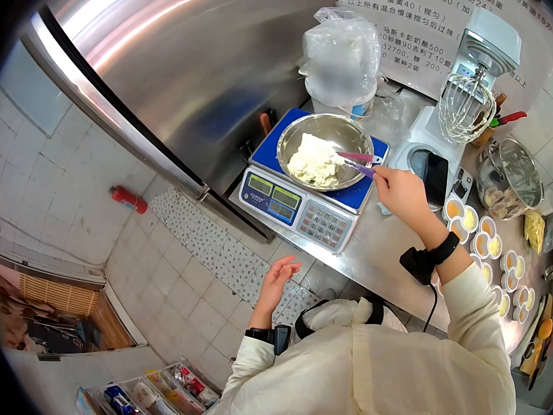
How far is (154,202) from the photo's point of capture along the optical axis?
5.482ft

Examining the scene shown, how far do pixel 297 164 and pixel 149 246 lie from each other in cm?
163.7

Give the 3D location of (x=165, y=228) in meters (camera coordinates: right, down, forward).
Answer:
(-0.917, 0.171, 1.576)

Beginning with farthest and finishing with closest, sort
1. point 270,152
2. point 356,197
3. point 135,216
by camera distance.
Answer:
point 135,216
point 270,152
point 356,197

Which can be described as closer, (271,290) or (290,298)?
(271,290)

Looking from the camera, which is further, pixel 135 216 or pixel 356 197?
pixel 135 216

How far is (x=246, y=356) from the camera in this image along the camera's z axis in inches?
13.62

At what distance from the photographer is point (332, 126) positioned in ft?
1.628

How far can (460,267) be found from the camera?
0.224 metres

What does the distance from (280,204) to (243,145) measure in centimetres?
20.5

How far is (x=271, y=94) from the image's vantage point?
1.949 ft

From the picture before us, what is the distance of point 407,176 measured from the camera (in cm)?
29.0

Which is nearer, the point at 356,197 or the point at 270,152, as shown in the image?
the point at 356,197

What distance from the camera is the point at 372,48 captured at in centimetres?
31.8

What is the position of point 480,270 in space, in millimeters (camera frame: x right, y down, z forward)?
(311, 98, 201)

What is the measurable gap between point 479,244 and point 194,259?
63.99 inches

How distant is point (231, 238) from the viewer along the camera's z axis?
1444 mm

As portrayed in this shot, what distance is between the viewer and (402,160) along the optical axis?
544 mm

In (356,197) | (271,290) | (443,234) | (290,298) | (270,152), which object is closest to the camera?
(443,234)

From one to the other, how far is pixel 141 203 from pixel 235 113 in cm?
155.3

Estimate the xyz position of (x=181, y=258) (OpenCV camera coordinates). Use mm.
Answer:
(-730, 382, 1467)

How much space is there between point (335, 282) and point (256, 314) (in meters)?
0.936

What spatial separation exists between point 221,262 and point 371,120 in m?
1.253
